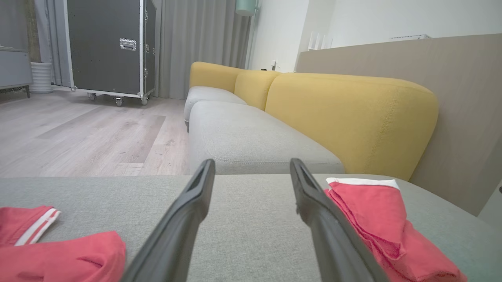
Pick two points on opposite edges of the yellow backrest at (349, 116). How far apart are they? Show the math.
Physical size ~ 41.7 cm
Edge pixels: (344, 167), (355, 75)
Size in pixels = sqrt((355 - 344)**2 + (167 - 75)**2) = 93 px
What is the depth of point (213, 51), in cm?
324.8
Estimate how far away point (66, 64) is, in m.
2.646
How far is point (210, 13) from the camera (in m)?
3.036
